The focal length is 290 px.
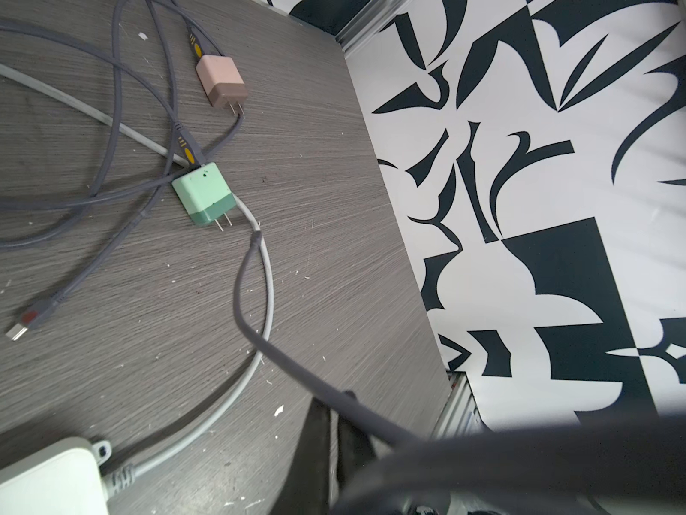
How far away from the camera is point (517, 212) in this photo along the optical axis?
20.95 inches

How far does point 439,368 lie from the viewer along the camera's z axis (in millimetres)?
607

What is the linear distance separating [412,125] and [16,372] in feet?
2.085

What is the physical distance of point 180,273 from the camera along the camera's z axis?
0.258 meters

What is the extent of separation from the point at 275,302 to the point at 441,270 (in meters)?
0.424

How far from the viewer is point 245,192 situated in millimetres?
331

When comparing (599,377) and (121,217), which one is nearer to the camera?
(121,217)

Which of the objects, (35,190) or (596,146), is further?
(596,146)

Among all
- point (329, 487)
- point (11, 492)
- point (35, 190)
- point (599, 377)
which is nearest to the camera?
point (329, 487)

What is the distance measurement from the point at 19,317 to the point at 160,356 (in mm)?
90

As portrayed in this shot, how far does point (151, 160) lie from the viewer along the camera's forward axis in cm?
25.7

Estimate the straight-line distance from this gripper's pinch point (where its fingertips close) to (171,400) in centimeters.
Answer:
20.4

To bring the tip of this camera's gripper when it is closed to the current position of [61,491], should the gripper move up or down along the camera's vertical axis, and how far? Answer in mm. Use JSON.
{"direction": "down", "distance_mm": 76}

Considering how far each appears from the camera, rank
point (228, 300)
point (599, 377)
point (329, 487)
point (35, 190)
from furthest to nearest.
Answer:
point (599, 377) → point (228, 300) → point (35, 190) → point (329, 487)

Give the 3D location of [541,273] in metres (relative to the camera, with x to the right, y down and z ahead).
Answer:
(0.355, 0.026, 0.537)

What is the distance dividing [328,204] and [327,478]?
40.2cm

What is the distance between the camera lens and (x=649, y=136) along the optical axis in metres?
0.417

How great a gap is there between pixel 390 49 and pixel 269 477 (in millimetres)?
687

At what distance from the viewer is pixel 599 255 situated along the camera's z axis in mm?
484

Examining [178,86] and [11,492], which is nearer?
[11,492]

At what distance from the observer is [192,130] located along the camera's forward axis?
0.966ft

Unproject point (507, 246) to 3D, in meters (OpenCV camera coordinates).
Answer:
(0.307, -0.021, 0.556)

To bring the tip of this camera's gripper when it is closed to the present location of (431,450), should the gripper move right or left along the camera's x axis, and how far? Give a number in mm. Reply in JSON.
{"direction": "right", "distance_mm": 20}

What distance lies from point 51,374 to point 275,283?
0.197 meters

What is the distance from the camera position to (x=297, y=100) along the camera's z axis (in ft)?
1.452

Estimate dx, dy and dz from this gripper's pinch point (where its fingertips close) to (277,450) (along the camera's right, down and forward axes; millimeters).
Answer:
(-63, 137, 201)

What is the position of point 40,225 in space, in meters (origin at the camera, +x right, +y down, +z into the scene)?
(-0.215, -0.021, 0.191)
